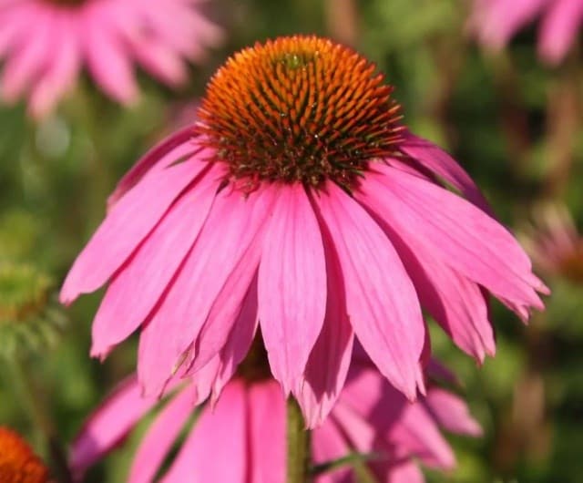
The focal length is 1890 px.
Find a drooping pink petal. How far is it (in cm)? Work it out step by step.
Pixel: (375, 290)
Endpoints: (332, 184), (415, 395)
Size in the image = √((415 - 332)² + (395 - 184)²) = 227 px
True size ≈ 3.6 cm
Depth = focal length × true size / size in the image = 1890 × 3.6 / 227 = 30.0 cm
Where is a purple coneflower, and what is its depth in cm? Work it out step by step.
Pixel: (298, 232)
Endpoints: (90, 240), (509, 232)
Size in the image = √((509 - 90)² + (240 - 232)²) = 419 px
True size ≈ 6.9 cm
Depth = focal length × true size / size in the image = 1890 × 6.9 / 419 = 31.1 cm
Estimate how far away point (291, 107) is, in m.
0.330
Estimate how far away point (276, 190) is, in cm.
32.2
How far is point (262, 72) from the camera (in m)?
0.339
